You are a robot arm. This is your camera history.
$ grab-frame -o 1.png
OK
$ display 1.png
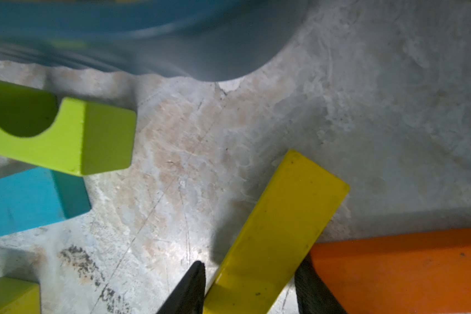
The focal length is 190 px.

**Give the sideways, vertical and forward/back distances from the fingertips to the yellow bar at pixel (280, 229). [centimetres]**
1.6 centimeters right; 2.5 centimeters up; 0.2 centimeters forward

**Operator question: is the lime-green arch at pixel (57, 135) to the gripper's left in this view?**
Yep

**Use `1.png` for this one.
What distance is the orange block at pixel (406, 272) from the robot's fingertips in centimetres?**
7.2 centimeters

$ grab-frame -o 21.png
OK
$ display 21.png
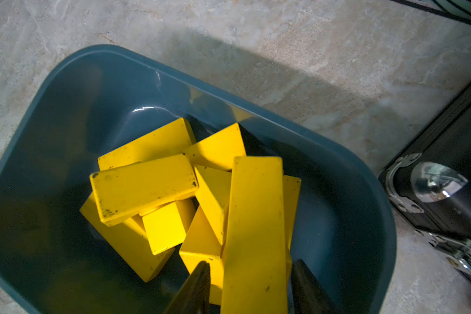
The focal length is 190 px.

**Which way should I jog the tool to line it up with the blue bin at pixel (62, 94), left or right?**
Left

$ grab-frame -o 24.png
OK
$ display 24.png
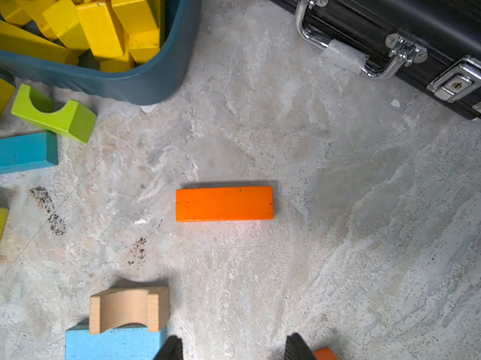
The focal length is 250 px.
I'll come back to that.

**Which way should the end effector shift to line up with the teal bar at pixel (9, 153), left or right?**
Left

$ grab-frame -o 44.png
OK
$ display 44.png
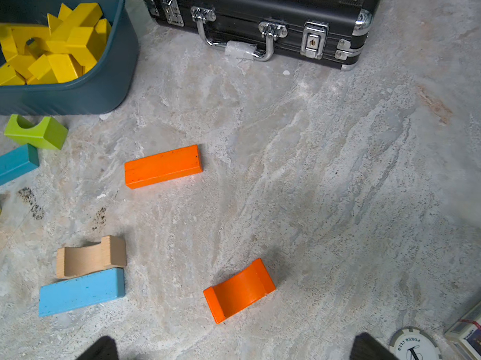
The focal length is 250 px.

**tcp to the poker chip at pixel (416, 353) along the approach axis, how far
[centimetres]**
7.8 centimeters

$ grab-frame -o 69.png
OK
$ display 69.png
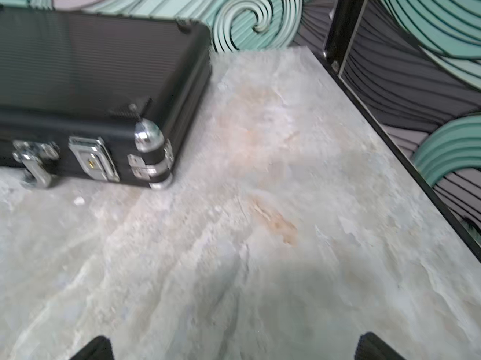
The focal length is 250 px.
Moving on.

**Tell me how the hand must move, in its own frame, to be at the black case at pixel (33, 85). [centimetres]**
16.5 centimeters left; 8.1 centimeters up; 16.7 centimeters forward

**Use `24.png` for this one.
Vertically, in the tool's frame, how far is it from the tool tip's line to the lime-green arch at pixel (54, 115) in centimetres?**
5.7 centimeters up

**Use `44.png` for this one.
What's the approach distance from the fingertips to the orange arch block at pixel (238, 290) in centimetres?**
11.9 centimeters

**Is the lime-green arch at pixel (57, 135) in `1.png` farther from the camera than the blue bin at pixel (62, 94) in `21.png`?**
Nope

